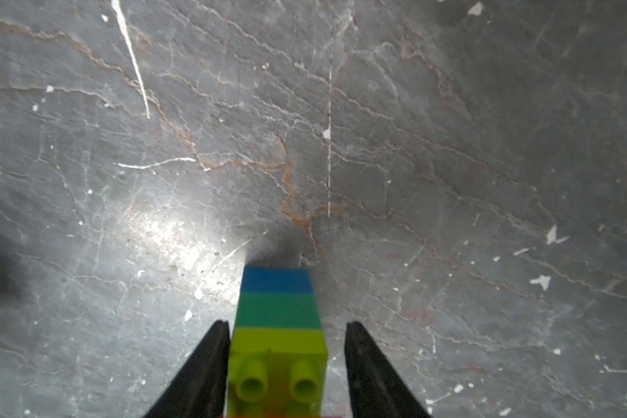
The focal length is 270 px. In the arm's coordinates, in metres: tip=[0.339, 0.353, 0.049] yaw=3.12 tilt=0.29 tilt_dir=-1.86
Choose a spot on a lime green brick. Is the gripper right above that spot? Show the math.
Lime green brick: pixel (279, 344)
Going straight down, the gripper lands at: (294, 333)
Gap right in the image ~ -0.006 m
Gap up in the image ~ 0.003 m
Image right, in the arm's axes = (cos(yaw), sin(yaw)) = (cos(3.12), sin(3.12)) = (-1.000, 0.022)
Image up, in the arm's axes = (-sin(yaw), cos(yaw)) = (-0.022, -1.000)
Move = gap right * image right + gap up * image up = -0.006 * (-1.000, 0.022) + 0.003 * (-0.022, -1.000) = (0.006, -0.003) m
New position = tip + move = (0.339, 0.353) + (0.006, -0.003) = (0.345, 0.350) m
Distance to move = sqrt(0.006**2 + (-0.003)**2) = 0.007 m
Lined up (within 0.02 m)? 0.007 < 0.02, so yes
